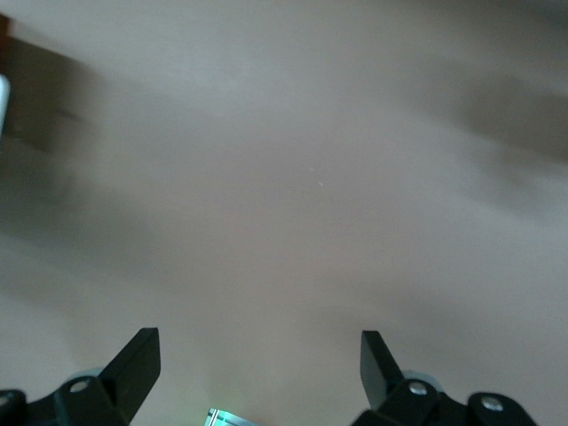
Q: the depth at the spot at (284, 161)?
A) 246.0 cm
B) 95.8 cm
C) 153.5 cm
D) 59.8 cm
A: D)
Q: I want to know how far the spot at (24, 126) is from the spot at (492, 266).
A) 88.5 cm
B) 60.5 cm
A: A)
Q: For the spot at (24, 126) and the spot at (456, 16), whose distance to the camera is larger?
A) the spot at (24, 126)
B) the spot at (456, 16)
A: A)
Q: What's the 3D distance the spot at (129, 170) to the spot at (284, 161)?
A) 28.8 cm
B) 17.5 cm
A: A)
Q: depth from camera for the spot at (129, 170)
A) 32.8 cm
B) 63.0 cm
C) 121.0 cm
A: B)
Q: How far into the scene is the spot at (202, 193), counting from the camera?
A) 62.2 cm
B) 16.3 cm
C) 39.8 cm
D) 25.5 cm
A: A)
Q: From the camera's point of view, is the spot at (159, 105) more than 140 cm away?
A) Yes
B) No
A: B)
